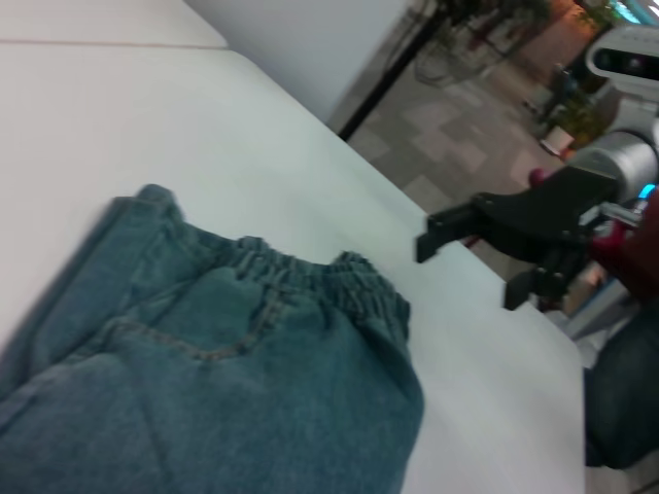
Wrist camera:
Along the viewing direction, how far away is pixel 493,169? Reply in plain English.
It's about 4.154 metres away.
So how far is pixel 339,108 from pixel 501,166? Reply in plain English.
I'd say 3.672 metres.
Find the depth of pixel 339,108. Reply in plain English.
Pixel 339,108 sits about 0.930 metres away.
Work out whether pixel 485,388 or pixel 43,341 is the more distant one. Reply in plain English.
It's pixel 485,388.
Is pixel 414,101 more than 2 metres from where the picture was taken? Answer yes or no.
yes
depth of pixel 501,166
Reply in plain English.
Approximately 4.373 metres.
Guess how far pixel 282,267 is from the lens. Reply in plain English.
About 0.398 metres from the camera.
